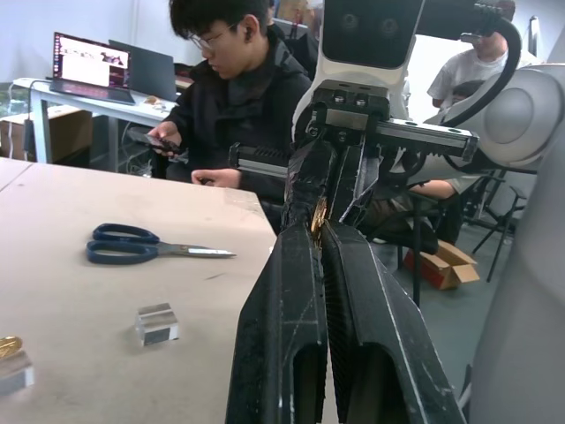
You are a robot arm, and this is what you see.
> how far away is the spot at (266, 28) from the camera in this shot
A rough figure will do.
approximately 35 in
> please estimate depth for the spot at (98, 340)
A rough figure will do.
approximately 11 in
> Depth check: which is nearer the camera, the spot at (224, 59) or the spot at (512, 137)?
the spot at (512, 137)
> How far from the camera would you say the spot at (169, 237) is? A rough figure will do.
approximately 17 in
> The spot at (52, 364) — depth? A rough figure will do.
approximately 10 in
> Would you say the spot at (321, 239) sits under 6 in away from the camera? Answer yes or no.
yes
